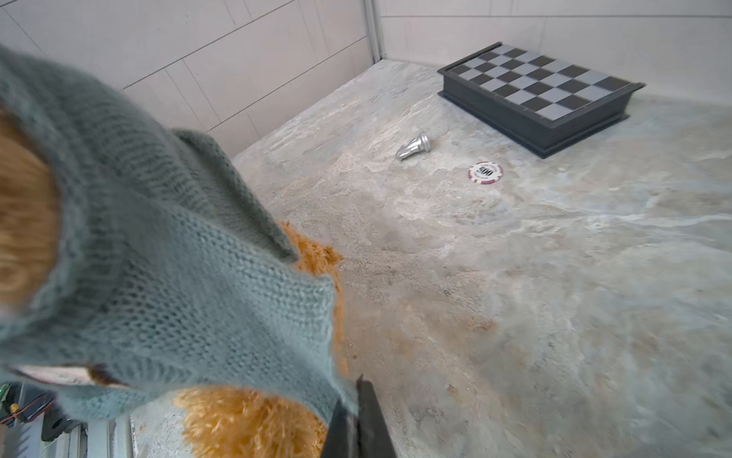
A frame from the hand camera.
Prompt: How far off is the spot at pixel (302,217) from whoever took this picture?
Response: 400 mm from the camera.

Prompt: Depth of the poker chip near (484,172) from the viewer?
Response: Its depth is about 367 mm.

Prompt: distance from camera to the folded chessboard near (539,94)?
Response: Roughly 389 mm from the viewpoint.

